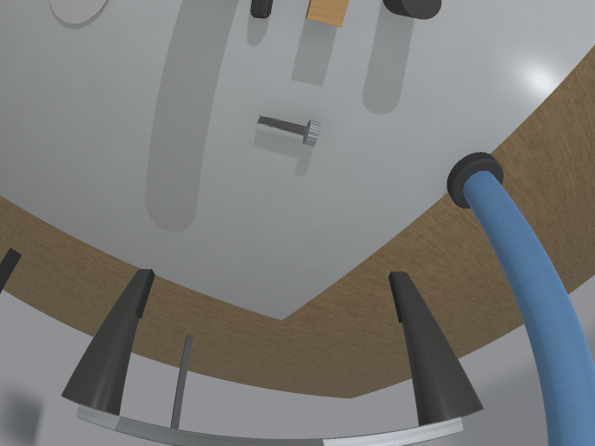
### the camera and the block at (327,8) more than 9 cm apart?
Yes.

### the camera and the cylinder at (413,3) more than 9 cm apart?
Yes.

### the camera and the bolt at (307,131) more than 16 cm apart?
Yes.

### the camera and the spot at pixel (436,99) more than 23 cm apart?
Yes.

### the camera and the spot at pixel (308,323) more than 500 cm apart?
No.

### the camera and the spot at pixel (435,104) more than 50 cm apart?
No.

